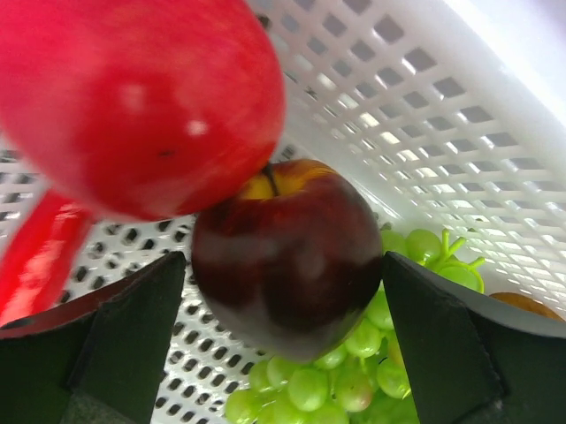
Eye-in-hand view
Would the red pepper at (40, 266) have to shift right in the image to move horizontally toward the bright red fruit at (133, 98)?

Yes

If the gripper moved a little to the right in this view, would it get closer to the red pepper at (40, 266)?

No

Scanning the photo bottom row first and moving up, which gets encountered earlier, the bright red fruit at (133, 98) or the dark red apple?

The dark red apple

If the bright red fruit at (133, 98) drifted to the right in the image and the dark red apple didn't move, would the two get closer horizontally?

Yes

